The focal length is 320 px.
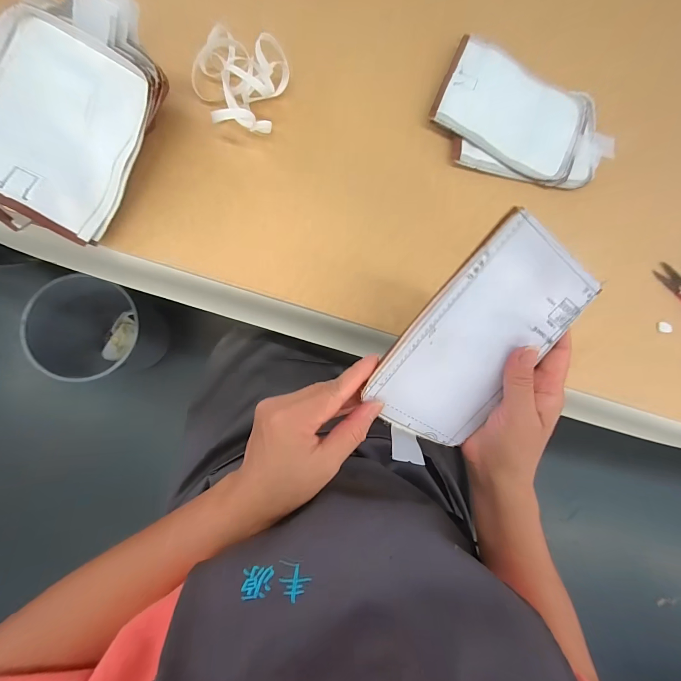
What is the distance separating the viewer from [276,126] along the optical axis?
0.38 m

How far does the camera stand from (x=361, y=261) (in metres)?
0.36

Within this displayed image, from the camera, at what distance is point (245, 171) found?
37.7 centimetres

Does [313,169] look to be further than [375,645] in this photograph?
Yes

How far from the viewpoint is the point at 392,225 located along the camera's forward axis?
14.62 inches

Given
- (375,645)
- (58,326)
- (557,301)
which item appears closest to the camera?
(375,645)

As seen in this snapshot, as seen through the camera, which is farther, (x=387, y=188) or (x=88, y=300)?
(x=88, y=300)

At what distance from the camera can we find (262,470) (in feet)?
0.73

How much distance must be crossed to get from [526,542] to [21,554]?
1841 mm

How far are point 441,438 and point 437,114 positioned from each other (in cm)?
36.8

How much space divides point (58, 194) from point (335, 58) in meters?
0.34

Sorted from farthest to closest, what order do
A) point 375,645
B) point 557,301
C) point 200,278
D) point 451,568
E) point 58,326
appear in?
point 58,326 → point 200,278 → point 557,301 → point 451,568 → point 375,645

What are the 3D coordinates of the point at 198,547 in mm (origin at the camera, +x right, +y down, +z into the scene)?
(-96, 140, 219)

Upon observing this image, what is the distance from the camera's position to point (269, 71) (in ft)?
1.15

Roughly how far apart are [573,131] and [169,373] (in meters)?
1.16

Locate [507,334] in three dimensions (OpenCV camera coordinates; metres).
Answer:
(0.134, -0.005, 0.260)

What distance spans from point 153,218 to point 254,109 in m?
0.17

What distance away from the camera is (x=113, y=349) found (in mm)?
990

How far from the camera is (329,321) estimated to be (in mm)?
353

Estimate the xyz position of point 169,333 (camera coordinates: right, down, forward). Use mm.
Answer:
(-549, -23, 1043)

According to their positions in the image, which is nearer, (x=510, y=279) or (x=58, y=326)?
(x=510, y=279)

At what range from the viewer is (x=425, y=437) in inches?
11.45

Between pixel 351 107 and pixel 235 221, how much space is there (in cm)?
19.2
